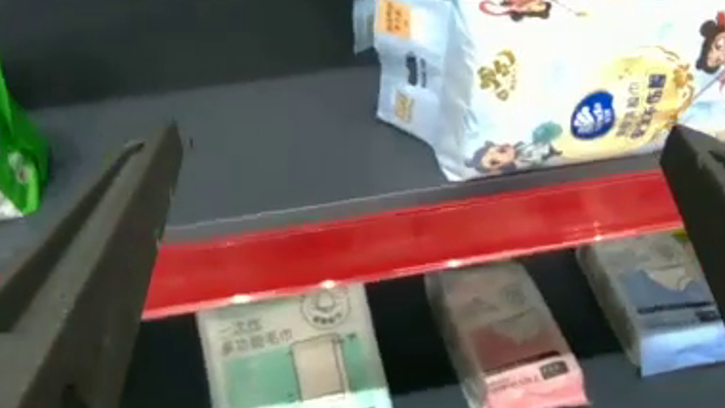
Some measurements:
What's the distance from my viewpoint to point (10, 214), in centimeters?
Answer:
approx. 34.9 cm
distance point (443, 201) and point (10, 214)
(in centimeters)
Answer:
approx. 23.7 cm
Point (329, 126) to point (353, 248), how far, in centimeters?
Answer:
approx. 8.9 cm
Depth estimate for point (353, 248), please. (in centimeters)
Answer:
approx. 34.9 cm
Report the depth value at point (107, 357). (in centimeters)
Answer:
approx. 9.8 cm
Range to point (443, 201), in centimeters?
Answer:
approx. 34.7 cm
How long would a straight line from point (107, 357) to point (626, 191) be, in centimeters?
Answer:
approx. 31.6 cm
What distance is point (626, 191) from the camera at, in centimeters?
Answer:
approx. 35.0 cm
